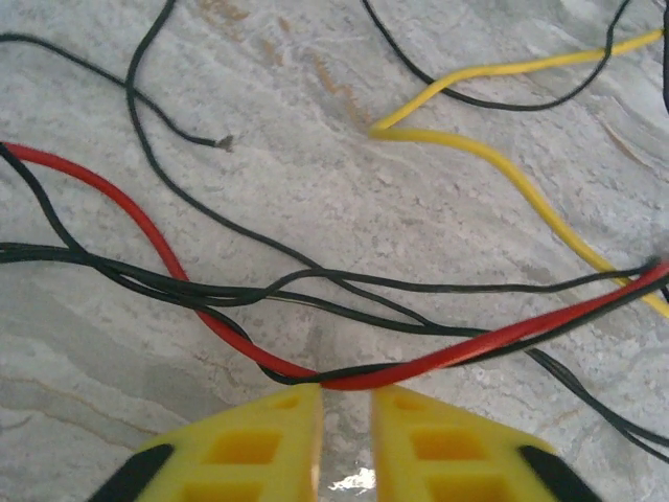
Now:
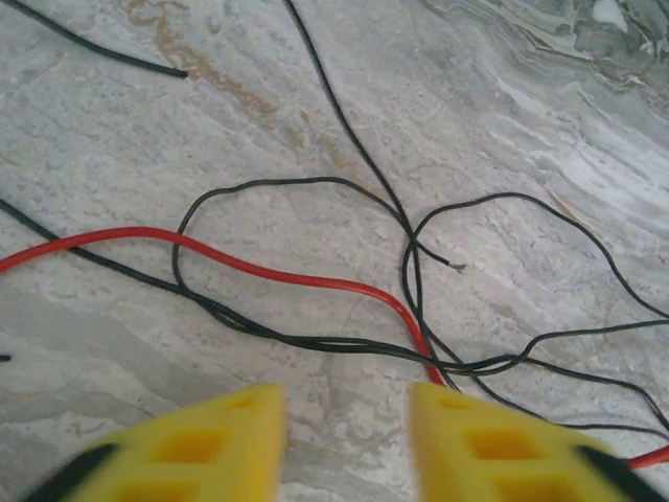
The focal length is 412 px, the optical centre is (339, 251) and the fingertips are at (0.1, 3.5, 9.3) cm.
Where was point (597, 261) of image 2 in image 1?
[661, 213]
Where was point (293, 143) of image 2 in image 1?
[269, 60]
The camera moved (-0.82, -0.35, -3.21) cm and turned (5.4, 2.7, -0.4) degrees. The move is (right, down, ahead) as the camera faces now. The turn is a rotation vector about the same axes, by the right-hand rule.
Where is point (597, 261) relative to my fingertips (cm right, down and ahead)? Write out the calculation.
In image 1: (661, 213)
Lens distortion: small
With the camera's turn undone = (661, 213) rotated by (-5.4, -2.7, 0.4) degrees = (630, 255)
Shift in x = 630 − 597 = 33 px
Pixels from centre = 630 − 339 = 291 px
Depth = (focal length × move right − pixels from centre × move ahead) ÷ shift = (412 × (-0.82) − 291 × (-3.21)) ÷ 33 = (-337.84 − (-934.11)) ÷ 33 = 596.27 ÷ 33 = 18.1 cm
Right of the camera ≈ 11.5 cm
Down from the camera ≈ 0.5 cm
Offset = (right, down, depth) − fingertips = (11.5, 0.5, 18.1) − (0.1, 3.5, 9.3) = (11.4, -3.0, 8.8) cm
If I closed now, would that point be between the fingertips? no
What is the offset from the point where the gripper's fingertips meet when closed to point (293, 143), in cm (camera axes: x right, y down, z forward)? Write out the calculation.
In image 1: (269, 60)
Lens distortion: small
With the camera's turn undone = (269, 60) rotated by (-5.4, -2.7, 0.4) degrees = (253, 103)
Shift in x = 253 − 293 = -40 px
Pixels from centre = 253 − 339 = -86 px
Depth = (focal length × move right − pixels from centre × move ahead) ÷ shift = (412 × (-0.82) − (-86) × (-3.21)) ÷ (-40) = (-337.84 − 276.06) ÷ (-40) = -613.9 ÷ (-40) = 15.3 cm
Right of the camera = (x − centre x) × depth ÷ focal length = (293 − 339) × 15.3 ÷ 412 = -1.7 cm
Down from the camera = (y − centre y) × depth ÷ focal length = (143 − 251) × 15.3 ÷ 412 = -4.0 cm
Offset = (right, down, depth) − fingertips = (-1.7, -4.0, 15.3) − (0.1, 3.5, 9.3) = (-1.8, -7.5, 6.0) cm
If I closed now, would that point be between the fingertips? no
